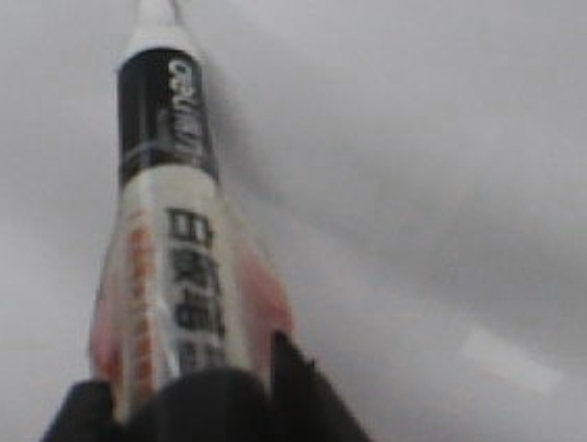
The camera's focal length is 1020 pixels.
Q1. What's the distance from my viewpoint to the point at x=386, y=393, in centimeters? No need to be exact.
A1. 21 centimeters

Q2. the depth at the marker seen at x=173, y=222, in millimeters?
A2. 130 millimeters

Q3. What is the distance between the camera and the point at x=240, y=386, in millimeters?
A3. 110 millimeters

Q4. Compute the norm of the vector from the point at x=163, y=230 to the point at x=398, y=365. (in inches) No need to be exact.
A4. 3 inches

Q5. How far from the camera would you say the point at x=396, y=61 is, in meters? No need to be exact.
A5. 0.20 meters

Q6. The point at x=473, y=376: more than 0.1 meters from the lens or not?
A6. yep

